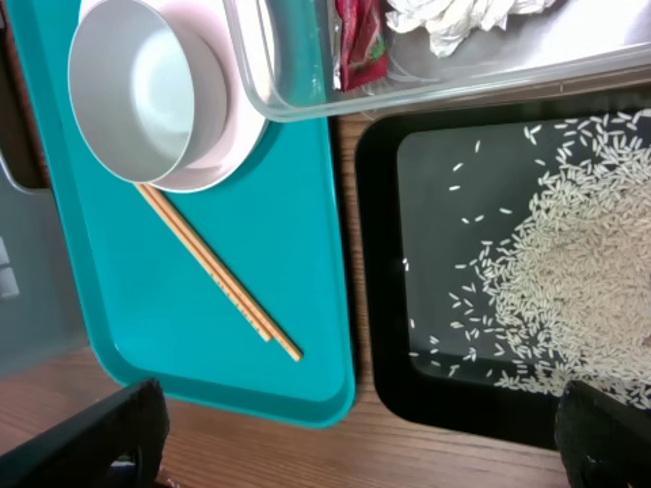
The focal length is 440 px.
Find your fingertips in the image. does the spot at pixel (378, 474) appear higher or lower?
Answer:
Lower.
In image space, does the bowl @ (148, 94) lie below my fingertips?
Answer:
No.
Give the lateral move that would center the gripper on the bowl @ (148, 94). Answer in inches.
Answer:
Left: 6.7 in.
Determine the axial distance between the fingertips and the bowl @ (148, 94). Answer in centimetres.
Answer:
29.2 cm.
